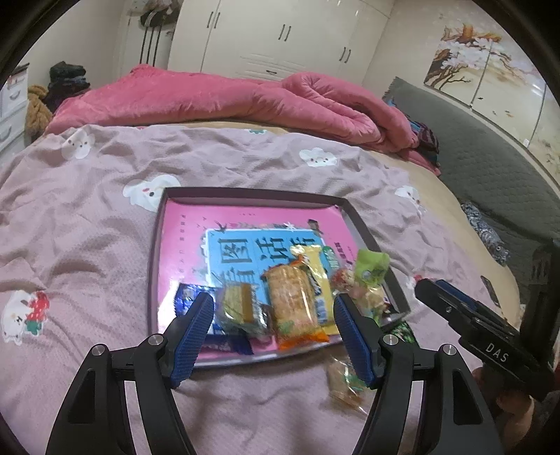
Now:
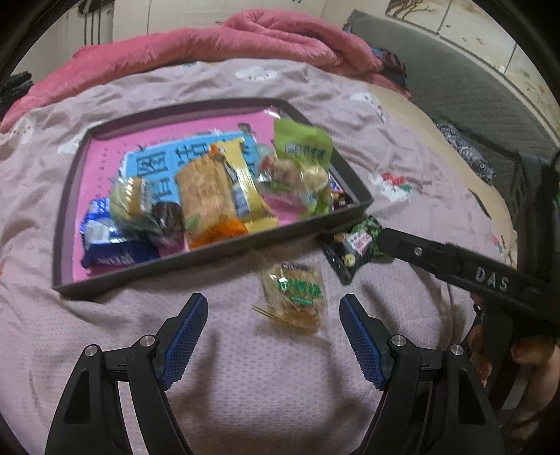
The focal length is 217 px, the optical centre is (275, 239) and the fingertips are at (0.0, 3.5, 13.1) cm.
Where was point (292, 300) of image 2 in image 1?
[353, 389]
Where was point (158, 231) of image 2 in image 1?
[259, 332]
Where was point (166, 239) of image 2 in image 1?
[262, 337]
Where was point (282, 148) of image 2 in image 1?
[359, 274]
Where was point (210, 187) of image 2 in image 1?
[302, 299]
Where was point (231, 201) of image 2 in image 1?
[315, 311]
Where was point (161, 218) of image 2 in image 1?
[261, 320]
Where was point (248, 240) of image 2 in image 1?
[326, 346]
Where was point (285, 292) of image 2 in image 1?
[349, 384]
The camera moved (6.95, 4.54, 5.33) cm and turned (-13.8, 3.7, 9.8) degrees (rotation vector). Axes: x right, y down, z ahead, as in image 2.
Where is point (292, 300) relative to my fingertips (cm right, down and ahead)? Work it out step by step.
In image 1: (353, 389)
Lens distortion: too large to triangulate
Estimated depth ≈ 14.0 cm
Right of the camera ≈ 1.2 cm
Down from the camera ≈ 4.1 cm
Offset = (right, down, depth) - fingertips = (1.2, 4.1, 14.0) - (0.0, 3.5, 13.1) = (1.2, 0.6, 0.9) cm
Between the fingers? maybe
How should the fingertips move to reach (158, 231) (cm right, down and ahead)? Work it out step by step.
In image 1: (259, 332)
Lens distortion: too large to triangulate
Estimated depth ≈ 14.3 cm
Right of the camera ≈ -8.7 cm
Down from the camera ≈ -0.6 cm
Offset = (right, down, depth) - fingertips = (-8.7, -0.6, 14.3) - (0.0, 3.5, 13.1) = (-8.7, -4.1, 1.2) cm
Between the fingers? no
